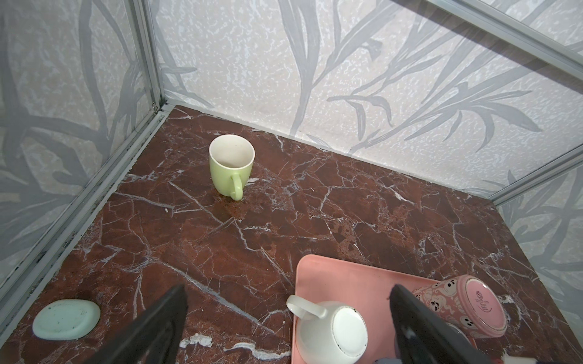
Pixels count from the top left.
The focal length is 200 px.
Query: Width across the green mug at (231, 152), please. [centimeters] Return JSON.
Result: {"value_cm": 7.4}
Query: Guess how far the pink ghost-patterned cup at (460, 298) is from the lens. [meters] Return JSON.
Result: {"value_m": 0.335}
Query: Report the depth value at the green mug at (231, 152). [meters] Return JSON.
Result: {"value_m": 0.425}
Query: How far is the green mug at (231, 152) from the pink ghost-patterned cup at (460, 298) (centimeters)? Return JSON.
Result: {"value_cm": 47.5}
